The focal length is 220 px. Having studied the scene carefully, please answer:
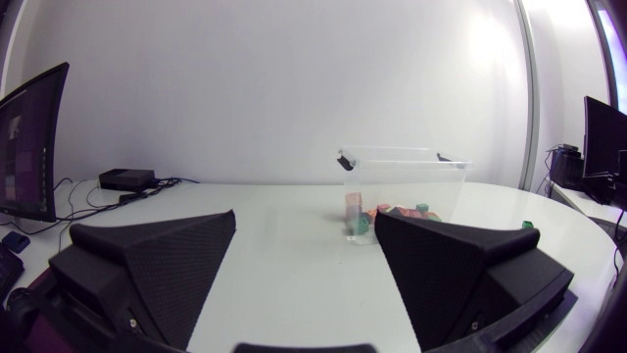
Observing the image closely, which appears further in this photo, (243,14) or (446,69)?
(446,69)

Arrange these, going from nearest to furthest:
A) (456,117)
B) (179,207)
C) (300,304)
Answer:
(300,304), (179,207), (456,117)

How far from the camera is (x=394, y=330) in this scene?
0.202 metres

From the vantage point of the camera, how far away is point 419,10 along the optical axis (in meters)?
0.707

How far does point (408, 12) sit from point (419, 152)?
2.082ft

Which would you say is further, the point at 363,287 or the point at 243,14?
the point at 243,14

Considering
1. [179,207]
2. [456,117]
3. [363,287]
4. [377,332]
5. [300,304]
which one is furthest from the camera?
[456,117]

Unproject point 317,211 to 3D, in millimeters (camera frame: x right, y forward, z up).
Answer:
(36, 585, -138)

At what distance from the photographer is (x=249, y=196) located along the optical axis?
67.9 cm

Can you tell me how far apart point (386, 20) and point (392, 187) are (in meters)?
0.709

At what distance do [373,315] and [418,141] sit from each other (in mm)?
756

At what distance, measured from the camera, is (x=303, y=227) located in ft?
1.613

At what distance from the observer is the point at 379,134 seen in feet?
2.651

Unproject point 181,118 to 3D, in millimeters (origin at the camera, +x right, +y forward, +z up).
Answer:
(-464, 740, 158)

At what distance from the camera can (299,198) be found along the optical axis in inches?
26.52

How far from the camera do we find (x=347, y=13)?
700mm

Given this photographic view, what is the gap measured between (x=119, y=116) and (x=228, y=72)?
0.553 metres

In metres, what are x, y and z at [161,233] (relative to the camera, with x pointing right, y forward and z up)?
(-0.042, 0.052, -0.021)

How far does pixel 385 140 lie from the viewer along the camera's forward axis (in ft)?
2.672

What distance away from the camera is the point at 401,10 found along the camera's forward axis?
0.705m

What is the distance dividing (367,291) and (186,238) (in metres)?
0.313

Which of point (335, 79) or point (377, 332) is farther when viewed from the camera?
point (335, 79)

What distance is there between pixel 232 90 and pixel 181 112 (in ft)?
0.717
